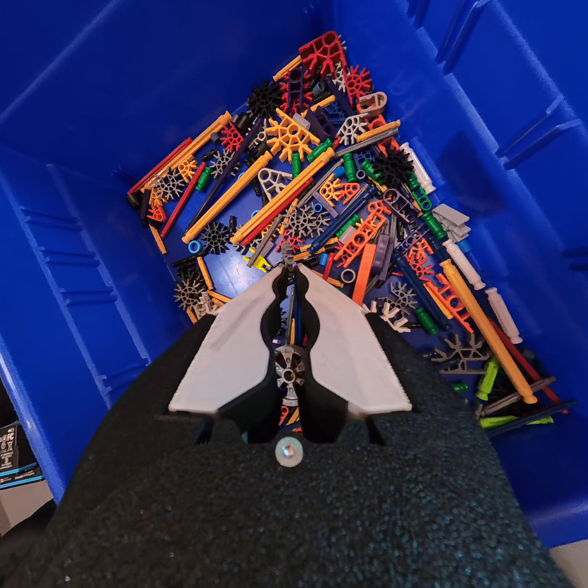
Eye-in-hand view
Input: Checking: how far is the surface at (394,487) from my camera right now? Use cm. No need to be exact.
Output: Maybe 5 cm.
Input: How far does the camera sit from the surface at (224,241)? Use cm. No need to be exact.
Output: 18 cm.
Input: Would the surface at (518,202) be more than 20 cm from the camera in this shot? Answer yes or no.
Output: No
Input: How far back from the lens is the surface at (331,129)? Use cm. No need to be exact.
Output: Looks like 15 cm.
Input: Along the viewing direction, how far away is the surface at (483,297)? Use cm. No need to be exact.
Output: Roughly 15 cm from the viewpoint.
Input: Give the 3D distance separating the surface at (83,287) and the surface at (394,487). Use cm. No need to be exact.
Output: It comes to 16 cm.
